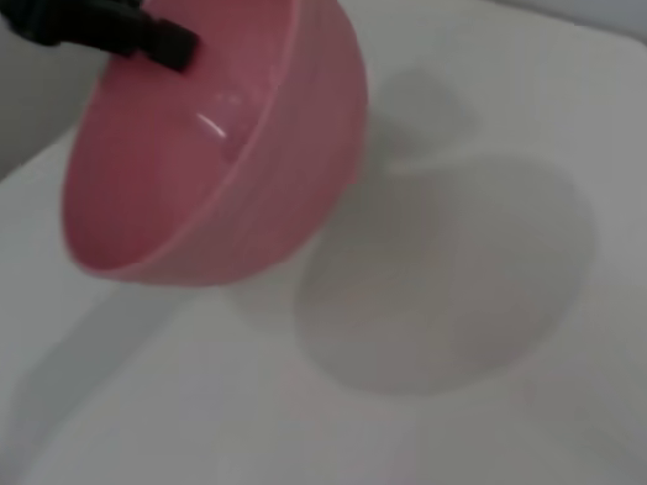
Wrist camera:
Judging by depth only, is the spot at (545, 235) nearer to the viewer than the spot at (461, 480)? Return a boolean.
false
From the camera, how far is the spot at (599, 333) (mm)? A rough figure will do.
approx. 309 millimetres
Of the two, the spot at (310, 251) and the spot at (474, 5), which is closest to the camera?
the spot at (310, 251)
Depth ordering question: the spot at (553, 201) in front of the spot at (392, 74) relative to the camera? Return a boolean.
true
